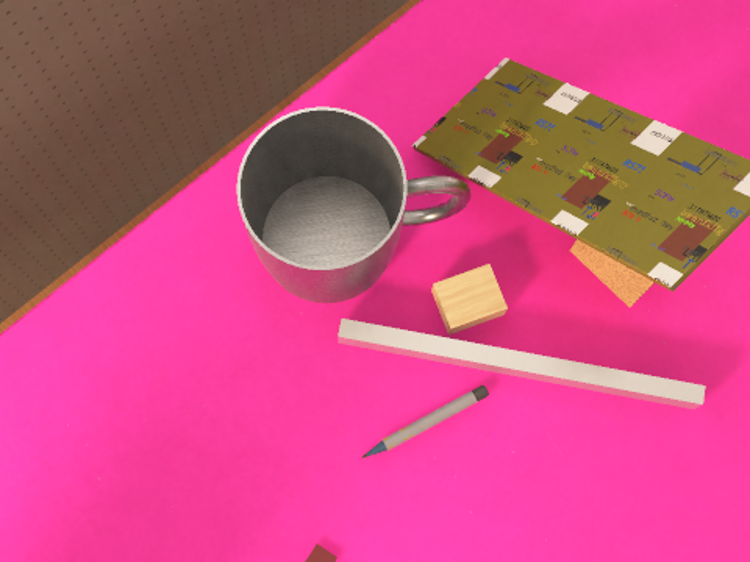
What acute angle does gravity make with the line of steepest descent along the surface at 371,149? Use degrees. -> 1 deg
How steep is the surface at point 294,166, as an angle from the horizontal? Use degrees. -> 86 deg
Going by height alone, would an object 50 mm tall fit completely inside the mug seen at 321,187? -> Yes
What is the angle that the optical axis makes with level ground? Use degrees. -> 77 deg
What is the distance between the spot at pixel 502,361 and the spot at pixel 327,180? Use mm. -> 163 mm
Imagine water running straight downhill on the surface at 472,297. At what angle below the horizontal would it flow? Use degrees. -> 0 deg
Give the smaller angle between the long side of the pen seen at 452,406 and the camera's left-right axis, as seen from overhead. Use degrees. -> 29 deg
